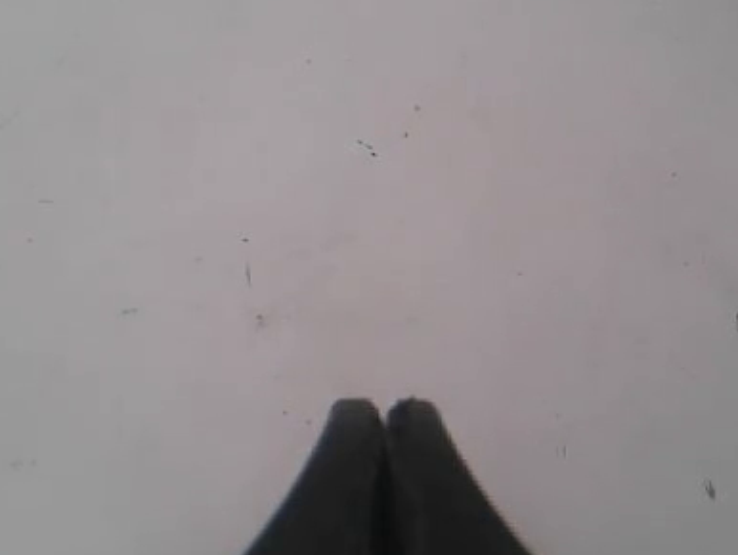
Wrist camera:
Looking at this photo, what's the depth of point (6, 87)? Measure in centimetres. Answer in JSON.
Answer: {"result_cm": 30.5}
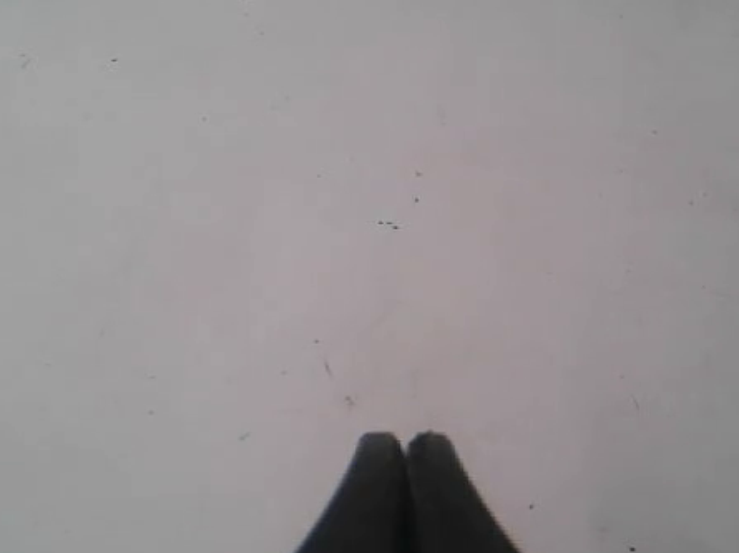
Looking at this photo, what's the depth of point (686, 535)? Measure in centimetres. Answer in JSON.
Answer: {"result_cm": 22.2}
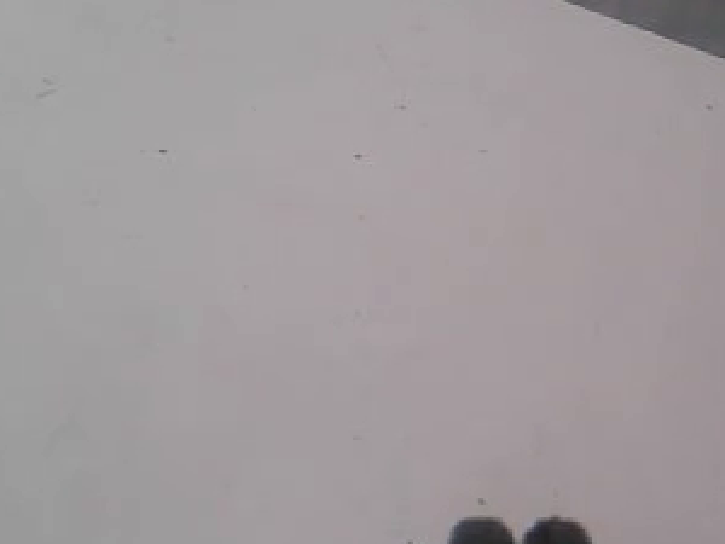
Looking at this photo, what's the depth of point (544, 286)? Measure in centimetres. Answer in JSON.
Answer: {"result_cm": 46.5}
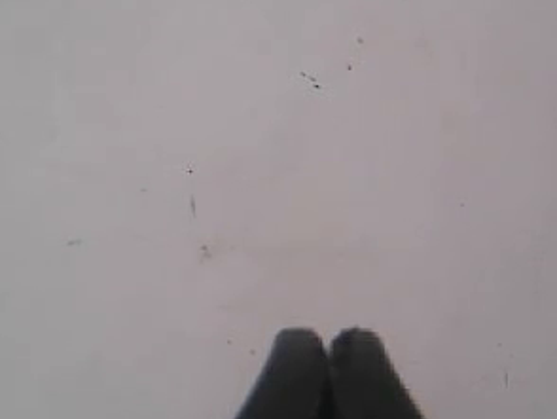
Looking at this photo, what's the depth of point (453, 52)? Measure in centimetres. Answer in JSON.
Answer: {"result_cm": 34.3}
